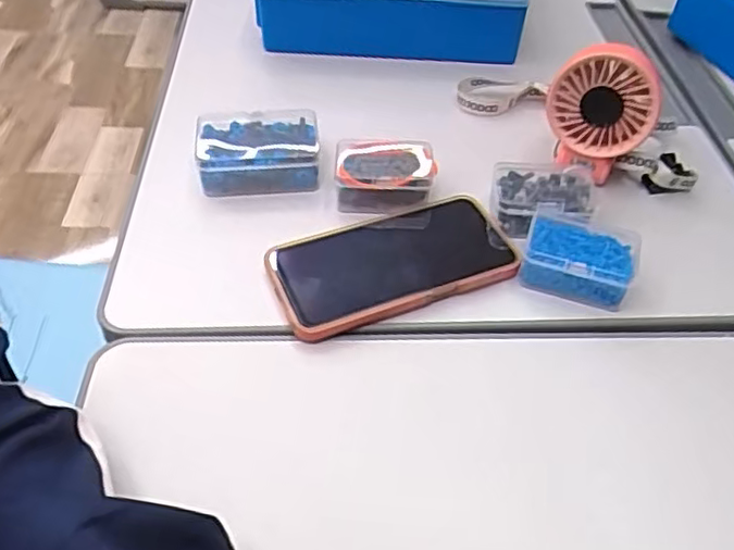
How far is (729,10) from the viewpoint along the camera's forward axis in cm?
65.6

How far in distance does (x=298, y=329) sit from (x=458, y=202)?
0.166 m

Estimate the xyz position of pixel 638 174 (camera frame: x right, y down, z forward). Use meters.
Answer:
(0.219, -0.081, 0.536)

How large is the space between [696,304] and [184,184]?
37.4 cm

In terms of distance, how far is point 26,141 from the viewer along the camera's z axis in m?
1.518

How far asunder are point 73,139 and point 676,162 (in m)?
1.362

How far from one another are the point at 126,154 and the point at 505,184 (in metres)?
1.248

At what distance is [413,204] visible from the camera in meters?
0.508

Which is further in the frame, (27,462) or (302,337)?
(302,337)

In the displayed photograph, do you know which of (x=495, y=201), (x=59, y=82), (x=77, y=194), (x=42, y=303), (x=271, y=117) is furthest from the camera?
(x=59, y=82)

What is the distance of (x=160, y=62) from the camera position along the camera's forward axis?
67.77 inches

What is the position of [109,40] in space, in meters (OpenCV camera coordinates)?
(-0.708, -0.645, 1.842)

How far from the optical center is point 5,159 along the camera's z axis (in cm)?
150.0

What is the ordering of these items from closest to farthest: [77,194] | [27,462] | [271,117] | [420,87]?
[27,462]
[271,117]
[420,87]
[77,194]

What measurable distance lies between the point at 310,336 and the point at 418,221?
13.6 centimetres

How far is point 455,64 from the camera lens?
66.3 cm

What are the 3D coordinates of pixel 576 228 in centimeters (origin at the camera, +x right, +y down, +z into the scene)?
(14.7, -3.3, 47.0)

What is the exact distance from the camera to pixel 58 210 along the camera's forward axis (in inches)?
54.90

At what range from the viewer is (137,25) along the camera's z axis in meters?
1.874

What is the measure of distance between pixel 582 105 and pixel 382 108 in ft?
0.646

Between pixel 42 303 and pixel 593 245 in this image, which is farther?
pixel 42 303

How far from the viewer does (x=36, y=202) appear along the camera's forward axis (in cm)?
140.1

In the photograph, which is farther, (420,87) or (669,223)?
(420,87)
